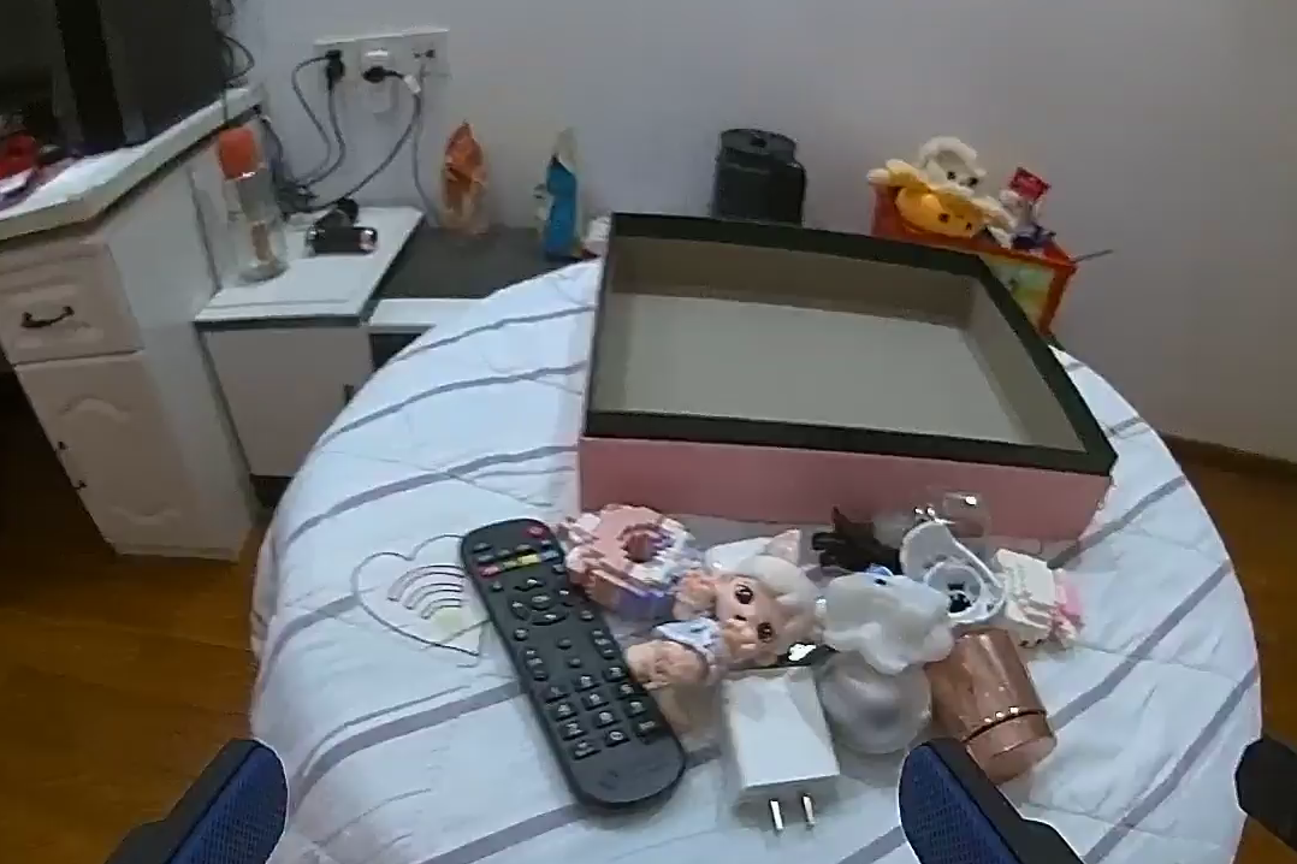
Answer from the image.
The translation of the small doll seen at (740, 610) that puts it where the box seen at (774, 371) is, in camera coordinates, is 5.9 centimetres to the right, 12.8 centimetres up and 17.2 centimetres forward.
Along the camera's depth axis, the black remote control seen at (614, 746) relative to the box seen at (774, 371) is closer.
The answer for where the black remote control seen at (614, 746) is vertically in the image relative to the small doll seen at (740, 610) is down.
